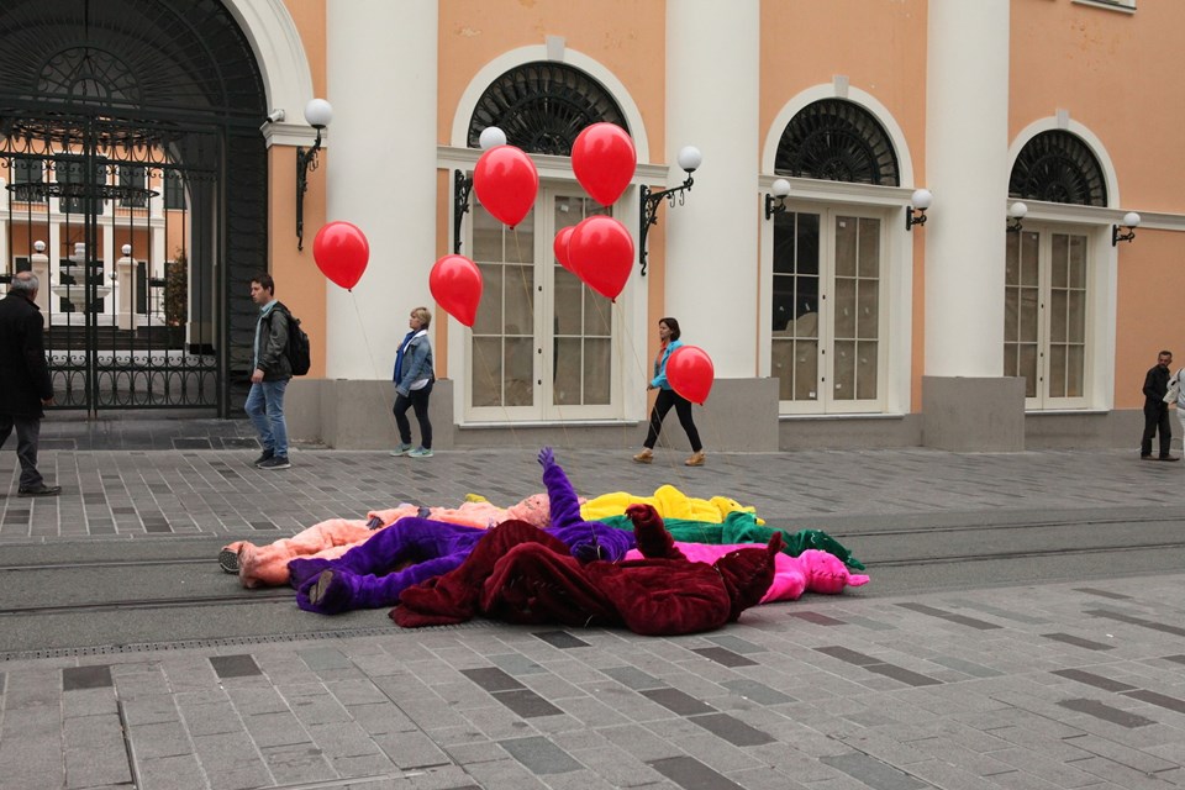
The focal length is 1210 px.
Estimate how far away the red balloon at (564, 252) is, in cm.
870.7
